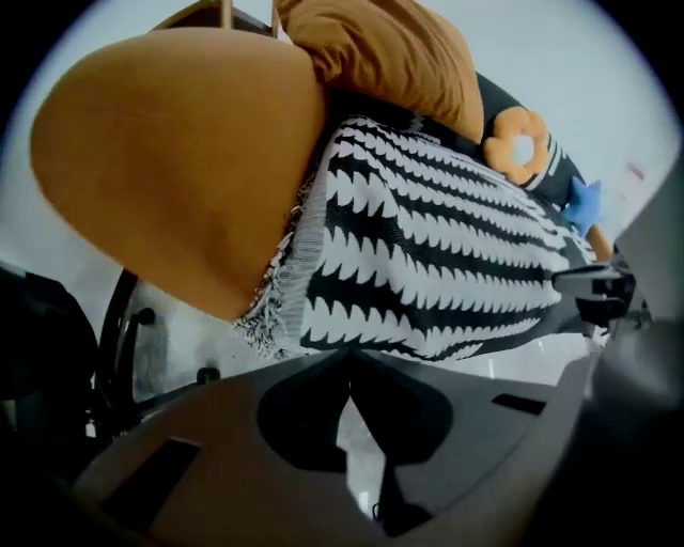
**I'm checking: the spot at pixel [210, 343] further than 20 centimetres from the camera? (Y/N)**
Y

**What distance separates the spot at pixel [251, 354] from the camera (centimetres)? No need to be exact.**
Its depth is about 41 centimetres.

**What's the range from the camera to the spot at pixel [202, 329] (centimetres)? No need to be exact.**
41 centimetres.

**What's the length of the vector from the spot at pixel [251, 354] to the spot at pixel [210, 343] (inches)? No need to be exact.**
roughly 6 inches

